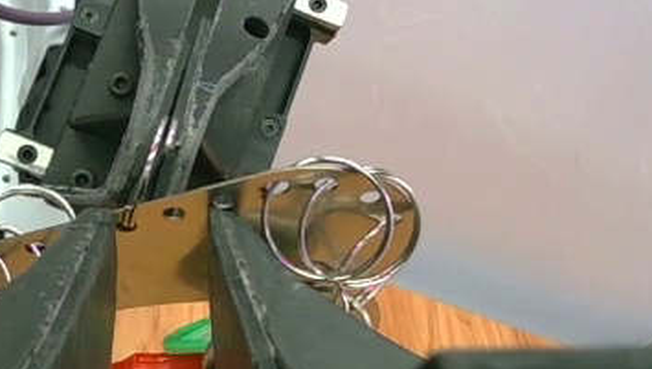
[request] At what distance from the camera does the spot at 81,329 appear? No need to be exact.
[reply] ~9 cm.
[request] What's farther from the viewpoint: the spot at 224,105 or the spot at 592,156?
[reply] The spot at 592,156.
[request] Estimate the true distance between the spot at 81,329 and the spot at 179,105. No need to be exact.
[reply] ~8 cm.
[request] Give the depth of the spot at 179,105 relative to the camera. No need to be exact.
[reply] ~17 cm.
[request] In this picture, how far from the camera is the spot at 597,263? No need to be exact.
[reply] ~94 cm.
